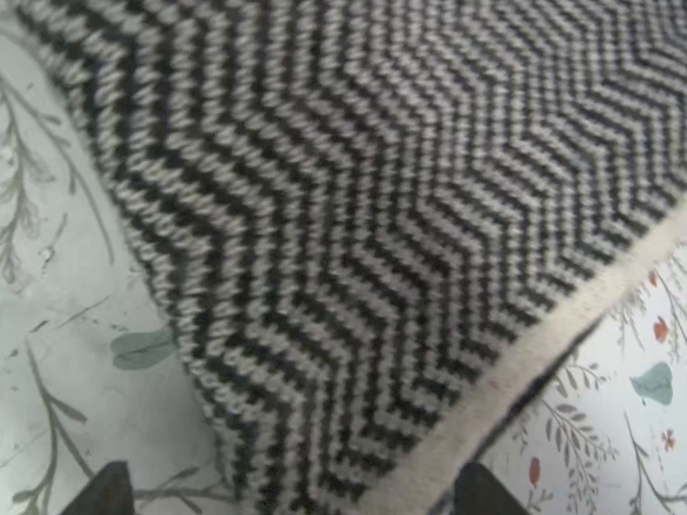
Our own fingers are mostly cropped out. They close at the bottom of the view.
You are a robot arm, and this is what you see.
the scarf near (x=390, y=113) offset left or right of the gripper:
right: 3.1 cm
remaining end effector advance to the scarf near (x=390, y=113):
9.6 cm
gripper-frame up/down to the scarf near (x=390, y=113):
up: 5.2 cm
